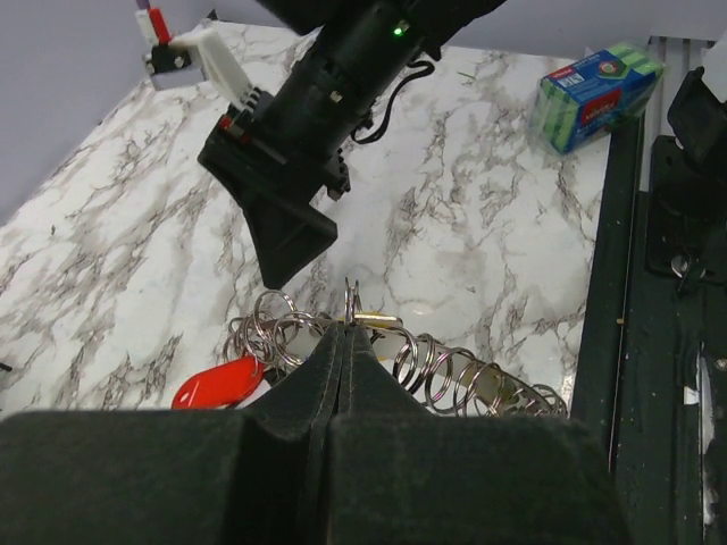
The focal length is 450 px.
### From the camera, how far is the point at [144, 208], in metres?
Depth: 0.562 m.

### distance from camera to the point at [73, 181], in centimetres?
I'd estimate 60.5 cm.

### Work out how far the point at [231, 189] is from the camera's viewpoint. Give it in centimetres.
Around 27.8 cm.

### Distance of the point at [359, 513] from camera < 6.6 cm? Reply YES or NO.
YES

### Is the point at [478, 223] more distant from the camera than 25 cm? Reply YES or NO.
YES

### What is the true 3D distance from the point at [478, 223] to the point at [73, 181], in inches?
Roughly 21.4 in in a straight line.

